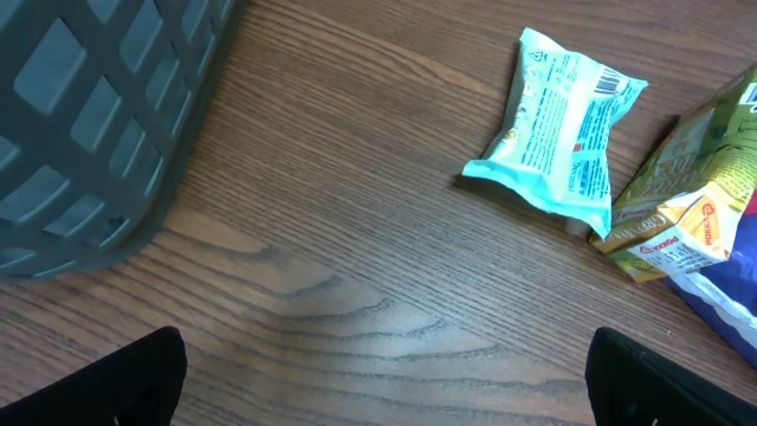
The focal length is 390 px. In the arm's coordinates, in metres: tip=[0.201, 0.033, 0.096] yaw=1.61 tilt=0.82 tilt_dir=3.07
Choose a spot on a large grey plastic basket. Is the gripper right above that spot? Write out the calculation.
Large grey plastic basket: pixel (111, 63)
Where the gripper would land: (353, 354)
Gap right in the picture ~ -0.085 m
Gap up in the picture ~ 0.085 m
Picture right, in the arm's axes = (cos(yaw), sin(yaw)) = (cos(1.61), sin(1.61)) = (-0.039, 0.999)
Picture up, in the arm's axes = (-sin(yaw), cos(yaw)) = (-0.999, -0.039)
Move = gap right * picture right + gap up * picture up = -0.085 * (-0.039, 0.999) + 0.085 * (-0.999, -0.039) = (-0.082, -0.088) m
Goal = tip + move = (0.201, 0.033) + (-0.082, -0.088) = (0.119, -0.055) m
Length of the move = sqrt((-0.082)**2 + (-0.088)**2) = 0.120 m
Lined up (within 0.02 m)? 0.120 >= 0.02, so no
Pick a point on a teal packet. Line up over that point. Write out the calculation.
Teal packet: pixel (574, 96)
Where the gripper would land: (353, 354)
Gap right in the picture ~ 0.129 m
Gap up in the picture ~ 0.148 m
Picture right, in the arm's axes = (cos(yaw), sin(yaw)) = (cos(1.61), sin(1.61)) = (-0.039, 0.999)
Picture up, in the arm's axes = (-sin(yaw), cos(yaw)) = (-0.999, -0.039)
Move = gap right * picture right + gap up * picture up = 0.129 * (-0.039, 0.999) + 0.148 * (-0.999, -0.039) = (-0.153, 0.123) m
Goal = tip + move = (0.201, 0.033) + (-0.153, 0.123) = (0.048, 0.156) m
Length of the move = sqrt((-0.153)**2 + 0.123**2) = 0.196 m
Already lined up (within 0.02 m)? 0.196 >= 0.02, so no
